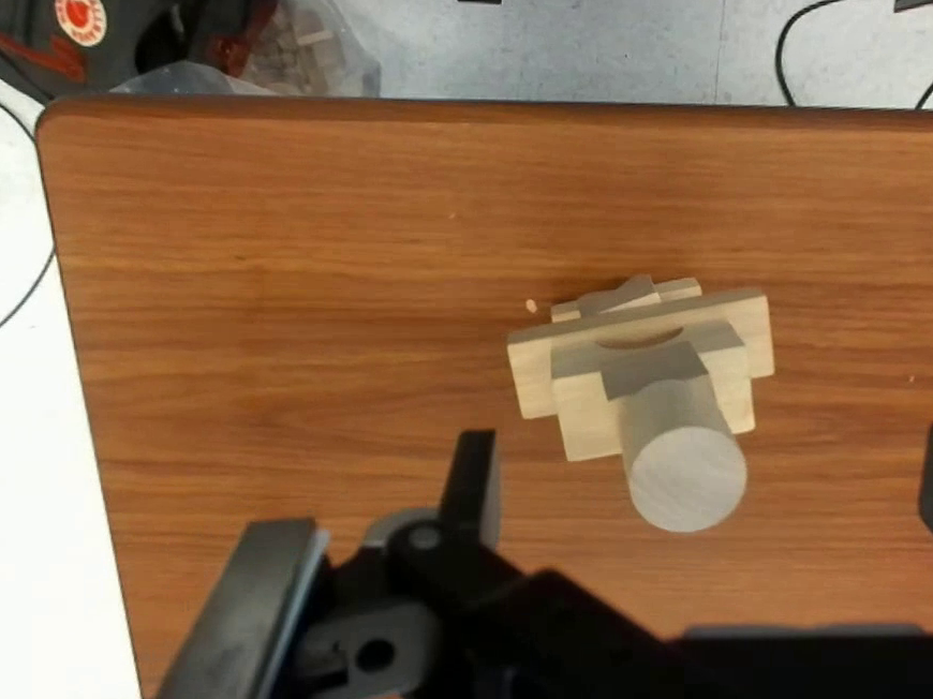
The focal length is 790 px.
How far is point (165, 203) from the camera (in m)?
0.31
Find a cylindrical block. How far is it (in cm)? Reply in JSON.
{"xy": [683, 456], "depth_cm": 18.6}
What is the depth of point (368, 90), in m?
0.99
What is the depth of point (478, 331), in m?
0.33
